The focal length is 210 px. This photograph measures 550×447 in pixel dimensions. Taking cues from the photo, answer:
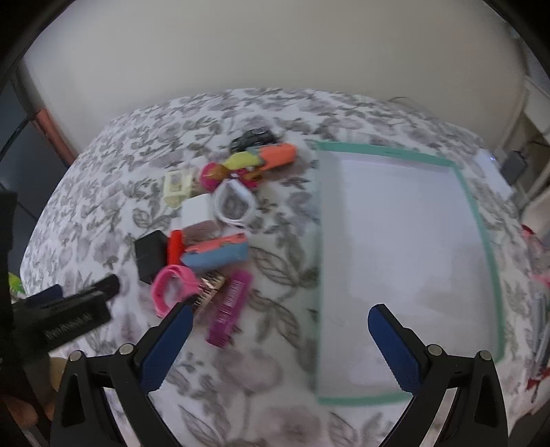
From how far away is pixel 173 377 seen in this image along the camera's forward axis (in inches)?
6.61

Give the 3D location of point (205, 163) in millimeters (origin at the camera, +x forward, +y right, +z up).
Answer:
(299, -114, 123)

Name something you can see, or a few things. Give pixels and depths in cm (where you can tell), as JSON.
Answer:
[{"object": "magenta comb", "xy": [230, 308], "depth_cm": 19.0}, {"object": "pink band", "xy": [170, 287]}]

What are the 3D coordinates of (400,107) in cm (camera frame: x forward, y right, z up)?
(35.0, 27.6, 30.6)

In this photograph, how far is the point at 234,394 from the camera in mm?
160

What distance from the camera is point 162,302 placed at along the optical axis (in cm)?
19.2

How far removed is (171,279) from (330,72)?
1.721 feet

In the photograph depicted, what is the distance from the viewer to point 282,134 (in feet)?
1.03

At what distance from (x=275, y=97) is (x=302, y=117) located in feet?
0.38

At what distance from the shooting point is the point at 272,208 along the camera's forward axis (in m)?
0.25

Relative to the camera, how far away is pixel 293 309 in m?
0.20

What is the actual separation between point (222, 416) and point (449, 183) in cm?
42.4

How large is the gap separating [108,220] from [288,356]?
1.144ft

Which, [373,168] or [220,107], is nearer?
[373,168]

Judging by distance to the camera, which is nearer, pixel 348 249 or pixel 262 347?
pixel 262 347

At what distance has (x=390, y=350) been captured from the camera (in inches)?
3.03

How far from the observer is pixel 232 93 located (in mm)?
425

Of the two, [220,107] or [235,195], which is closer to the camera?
[235,195]
